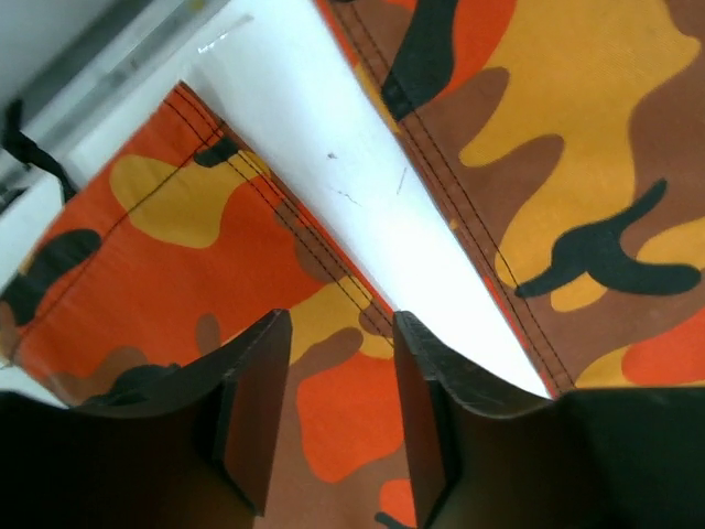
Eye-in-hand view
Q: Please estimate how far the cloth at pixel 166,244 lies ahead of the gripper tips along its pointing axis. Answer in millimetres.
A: 54 mm
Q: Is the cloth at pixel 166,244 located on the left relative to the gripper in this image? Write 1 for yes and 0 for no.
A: 1
